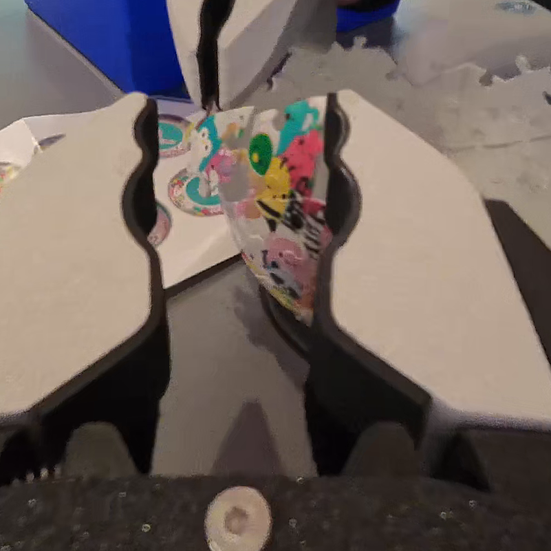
How do the spot at (219, 139) and the spot at (67, 398) compare, which is closer to the camera?
Answer:
the spot at (67, 398)
What's the camera-distance offset of the spot at (190, 164) beyond the spot at (526, 272)?
Answer:
21.3 cm
is the spot at (75, 194) behind the spot at (249, 94) depth-wise
Answer:
no
